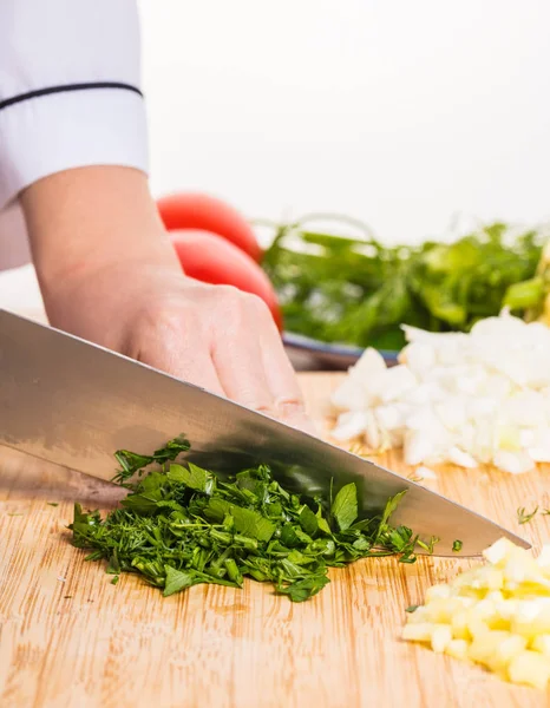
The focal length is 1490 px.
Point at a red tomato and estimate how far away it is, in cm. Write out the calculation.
Location: (223, 266)
Endpoints: (170, 233), (280, 310)
Size in the image = sqrt((280 - 170)^2 + (310 - 233)^2) = 134 px
Physical size ≈ 6.5 cm
Distance from the camera = focal length * physical size / size in the image = 1490 * 6.5 / 134 = 72.3 cm
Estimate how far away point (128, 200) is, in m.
0.517
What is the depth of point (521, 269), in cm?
70.1
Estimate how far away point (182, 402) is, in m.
0.474
